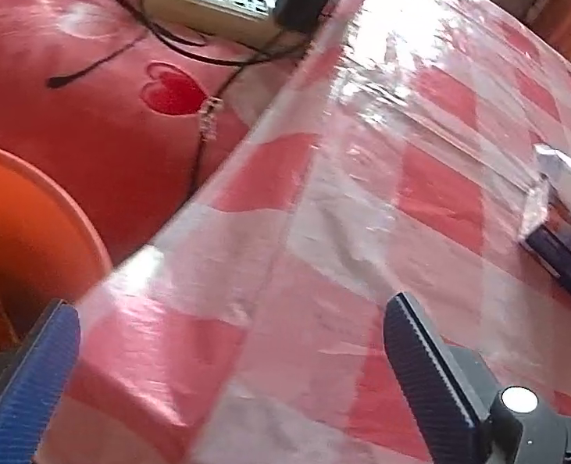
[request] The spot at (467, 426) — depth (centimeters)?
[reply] 7.7 cm.
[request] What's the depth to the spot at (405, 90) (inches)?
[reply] 11.4 in.
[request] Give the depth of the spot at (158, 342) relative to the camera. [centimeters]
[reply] 14.8 cm.
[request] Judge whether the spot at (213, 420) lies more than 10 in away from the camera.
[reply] Nope.
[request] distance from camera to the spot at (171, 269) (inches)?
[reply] 6.9 in.
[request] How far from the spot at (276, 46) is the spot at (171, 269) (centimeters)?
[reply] 30.5 cm.
